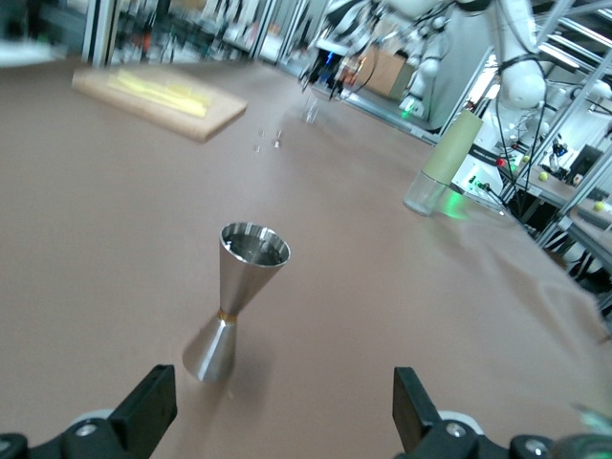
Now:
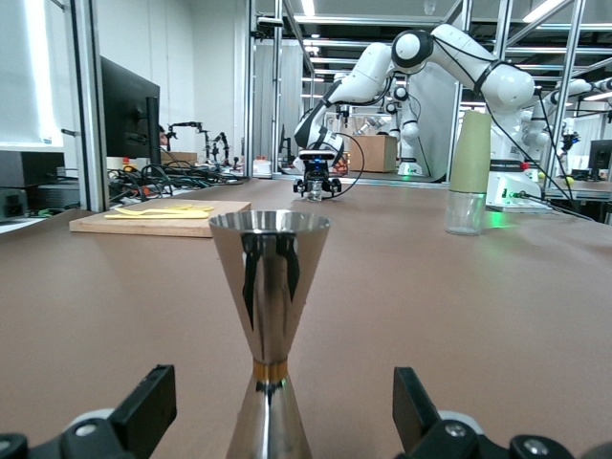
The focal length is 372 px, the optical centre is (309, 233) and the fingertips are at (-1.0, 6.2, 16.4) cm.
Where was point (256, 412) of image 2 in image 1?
[212, 332]
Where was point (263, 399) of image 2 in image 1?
[218, 327]
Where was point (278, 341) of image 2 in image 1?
[237, 305]
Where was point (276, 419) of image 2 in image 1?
[223, 342]
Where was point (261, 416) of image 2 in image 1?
[216, 336]
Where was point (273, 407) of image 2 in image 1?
[223, 335]
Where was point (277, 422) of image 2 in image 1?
[223, 343]
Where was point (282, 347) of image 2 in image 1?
[238, 307]
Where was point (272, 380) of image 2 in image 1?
[227, 321]
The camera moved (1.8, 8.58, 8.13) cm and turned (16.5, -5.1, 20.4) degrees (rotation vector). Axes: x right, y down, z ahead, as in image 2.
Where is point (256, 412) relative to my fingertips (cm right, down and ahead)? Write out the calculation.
Same point in image 1: (212, 332)
Lens distortion: small
Without the rotation = (212, 332) rotated by (-16.5, 5.1, -20.4) degrees = (301, 482)
Parallax in y = 482 - 412 = 70 px
Pixels from centre = 482 - 233 = 249 px
Depth = (focal length * move down - pixels from centre * move ahead) / parallax = (372 * 8.58 - 249 * 8.13) / 70 = (3191.76 - 2024.37) / 70 = 1167.39 / 70 = 16.7 cm
Right of the camera = (x - centre x) * depth / focal length = (256 - 309) * 16.7 / 372 = -2.4 cm
Down from the camera = (y - centre y) * depth / focal length = (412 - 233) * 16.7 / 372 = 8.0 cm
From the fingertips = (right, down, depth) - fingertips = (-2.4, 8.0, 16.7) - (-1.0, 6.2, 16.4) = (-1.4, 1.8, 0.3) cm
Between the fingers? no
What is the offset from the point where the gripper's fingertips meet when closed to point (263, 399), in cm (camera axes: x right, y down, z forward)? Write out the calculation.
Same point in image 1: (218, 327)
Lens distortion: small
Without the rotation = (218, 327) rotated by (-16.5, 5.1, -20.4) degrees = (305, 474)
Parallax in y = 474 - 399 = 75 px
Pixels from centre = 474 - 233 = 241 px
Depth = (focal length * move down - pixels from centre * move ahead) / parallax = (372 * 8.58 - 241 * 8.13) / 75 = (3191.76 - 1959.33) / 75 = 1232.43 / 75 = 16.4 cm
Right of the camera = (x - centre x) * depth / focal length = (263 - 309) * 16.4 / 372 = -2.0 cm
Down from the camera = (y - centre y) * depth / focal length = (399 - 233) * 16.4 / 372 = 7.3 cm
From the fingertips = (right, down, depth) - fingertips = (-2.0, 7.3, 16.4) - (-1.0, 6.2, 16.4) = (-1.0, 1.1, 0.0) cm
Between the fingers? maybe
